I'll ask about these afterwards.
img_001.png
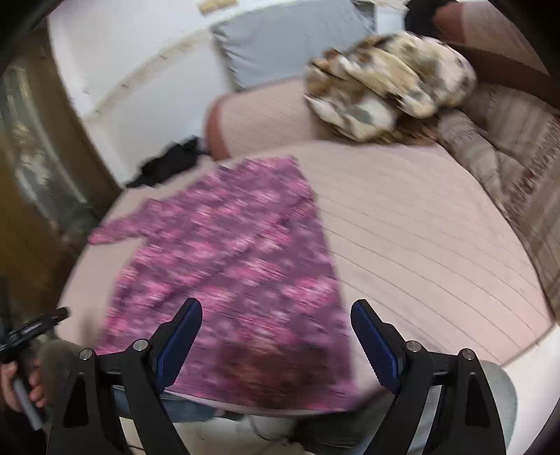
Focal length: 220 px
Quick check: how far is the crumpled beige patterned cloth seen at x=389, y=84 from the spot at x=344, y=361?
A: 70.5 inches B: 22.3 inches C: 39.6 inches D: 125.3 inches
B
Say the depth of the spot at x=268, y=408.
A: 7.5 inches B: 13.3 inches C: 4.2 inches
A
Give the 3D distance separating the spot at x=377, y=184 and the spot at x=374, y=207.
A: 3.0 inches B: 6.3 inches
A
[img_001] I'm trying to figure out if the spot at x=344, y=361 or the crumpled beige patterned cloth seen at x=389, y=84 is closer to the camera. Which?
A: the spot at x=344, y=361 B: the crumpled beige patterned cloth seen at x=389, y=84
A
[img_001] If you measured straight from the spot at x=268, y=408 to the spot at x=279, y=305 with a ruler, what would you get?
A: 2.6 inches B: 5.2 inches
B
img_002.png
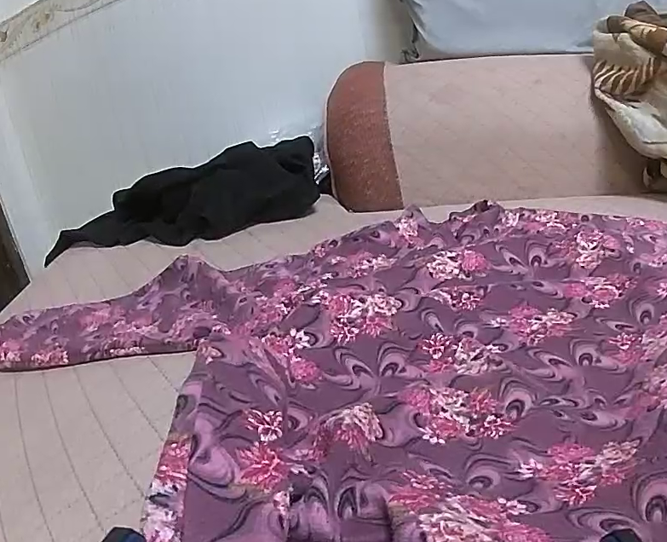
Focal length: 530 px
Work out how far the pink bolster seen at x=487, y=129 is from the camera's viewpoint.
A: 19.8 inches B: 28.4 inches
B
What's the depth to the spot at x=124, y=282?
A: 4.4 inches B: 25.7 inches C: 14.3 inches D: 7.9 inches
B
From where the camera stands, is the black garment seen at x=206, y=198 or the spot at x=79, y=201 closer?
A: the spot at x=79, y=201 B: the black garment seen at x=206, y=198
B
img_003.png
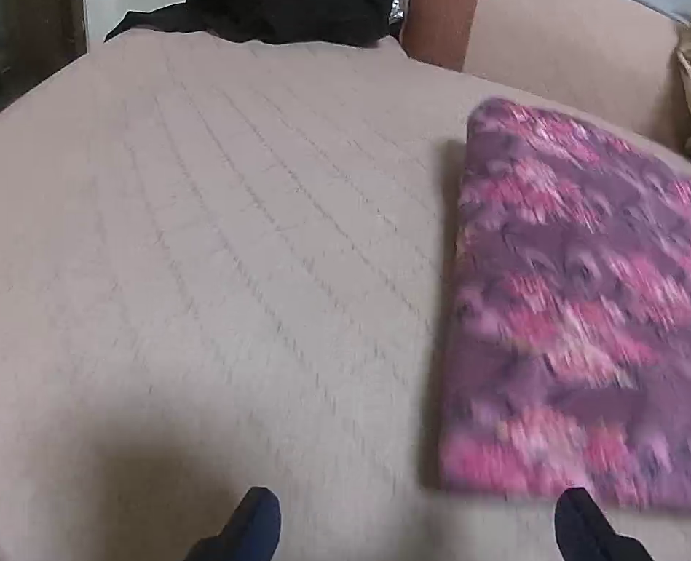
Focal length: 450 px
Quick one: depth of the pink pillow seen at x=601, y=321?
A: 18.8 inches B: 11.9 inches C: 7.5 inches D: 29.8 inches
C
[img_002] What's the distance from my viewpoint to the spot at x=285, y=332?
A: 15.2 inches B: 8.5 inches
A
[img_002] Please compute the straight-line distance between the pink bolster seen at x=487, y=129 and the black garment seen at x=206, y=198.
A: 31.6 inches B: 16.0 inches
B
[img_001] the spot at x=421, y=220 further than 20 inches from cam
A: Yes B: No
B
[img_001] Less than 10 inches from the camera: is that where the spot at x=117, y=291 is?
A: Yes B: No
B
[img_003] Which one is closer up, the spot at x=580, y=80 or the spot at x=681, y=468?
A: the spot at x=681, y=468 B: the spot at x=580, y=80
A
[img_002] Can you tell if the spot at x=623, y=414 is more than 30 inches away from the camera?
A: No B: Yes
A
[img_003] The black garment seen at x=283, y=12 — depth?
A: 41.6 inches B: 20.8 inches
B
